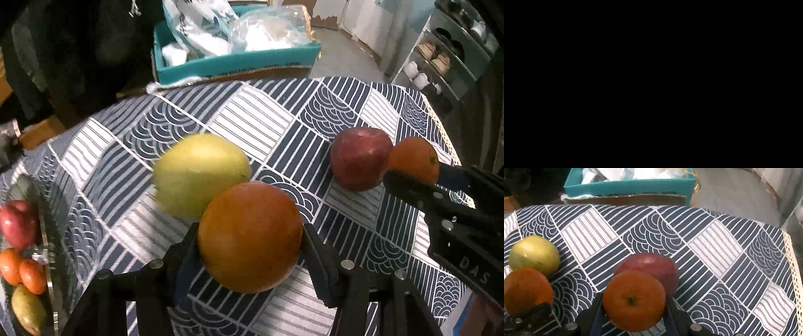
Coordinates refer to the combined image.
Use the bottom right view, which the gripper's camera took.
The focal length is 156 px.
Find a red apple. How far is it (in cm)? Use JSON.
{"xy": [652, 267], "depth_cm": 15.2}
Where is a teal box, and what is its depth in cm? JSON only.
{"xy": [627, 190], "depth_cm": 36.8}
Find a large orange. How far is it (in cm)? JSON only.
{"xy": [526, 291], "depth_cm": 13.4}
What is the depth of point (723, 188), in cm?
93.2
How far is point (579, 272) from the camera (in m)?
0.223
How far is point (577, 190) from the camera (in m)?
0.361
